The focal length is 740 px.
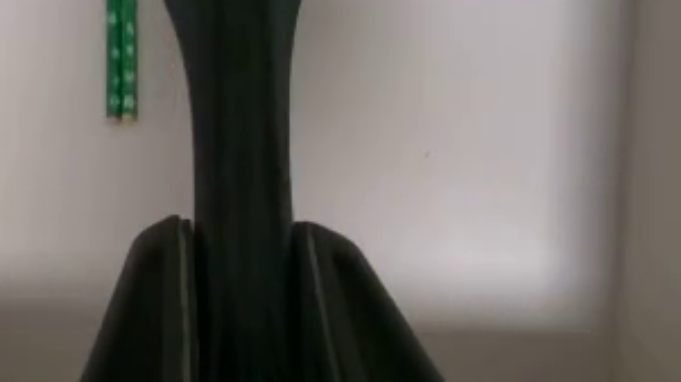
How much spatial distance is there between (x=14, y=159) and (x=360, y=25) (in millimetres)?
177

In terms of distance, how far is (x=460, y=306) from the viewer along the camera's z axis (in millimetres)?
360

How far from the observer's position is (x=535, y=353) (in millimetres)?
358

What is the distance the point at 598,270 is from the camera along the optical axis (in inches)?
14.14

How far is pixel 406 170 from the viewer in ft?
1.200

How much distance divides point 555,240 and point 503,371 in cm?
6.4

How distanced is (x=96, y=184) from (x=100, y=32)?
0.072 meters

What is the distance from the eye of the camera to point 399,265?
36.3cm

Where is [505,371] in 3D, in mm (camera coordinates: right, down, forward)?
(75, 84, 357)

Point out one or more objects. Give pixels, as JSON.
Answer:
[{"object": "black spoon", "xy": [227, 129]}]

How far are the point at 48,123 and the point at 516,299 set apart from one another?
236mm

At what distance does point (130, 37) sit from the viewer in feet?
1.119

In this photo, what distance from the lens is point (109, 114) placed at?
1.124 ft

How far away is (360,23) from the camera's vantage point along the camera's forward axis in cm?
36.2

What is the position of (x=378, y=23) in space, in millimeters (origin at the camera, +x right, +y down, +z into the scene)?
(16, -76, 363)
